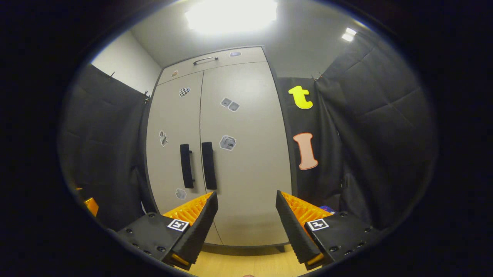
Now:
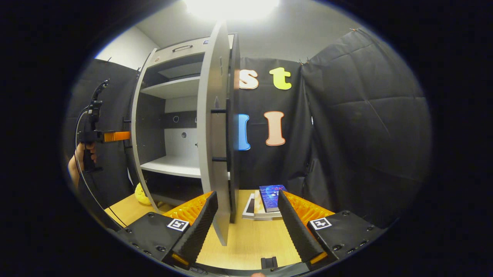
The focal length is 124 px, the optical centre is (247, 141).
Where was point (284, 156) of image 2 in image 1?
[317, 176]
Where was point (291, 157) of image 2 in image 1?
[325, 176]
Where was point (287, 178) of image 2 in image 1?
[324, 198]
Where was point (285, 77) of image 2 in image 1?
[305, 96]
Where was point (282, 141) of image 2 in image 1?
[315, 162]
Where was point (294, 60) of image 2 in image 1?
[306, 76]
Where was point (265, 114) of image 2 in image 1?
[295, 138]
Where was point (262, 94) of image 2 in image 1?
[287, 115]
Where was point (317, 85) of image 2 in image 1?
[339, 100]
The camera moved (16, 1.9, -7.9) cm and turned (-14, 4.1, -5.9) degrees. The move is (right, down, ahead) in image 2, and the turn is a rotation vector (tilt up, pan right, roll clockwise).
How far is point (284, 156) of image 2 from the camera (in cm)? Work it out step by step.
In image 1: (317, 176)
Lens distortion: too large to triangulate
Depth by eye ≈ 99.9 cm
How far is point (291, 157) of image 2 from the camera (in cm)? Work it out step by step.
In image 1: (325, 176)
Lens distortion: too large to triangulate
Depth by eye ≈ 98.8 cm
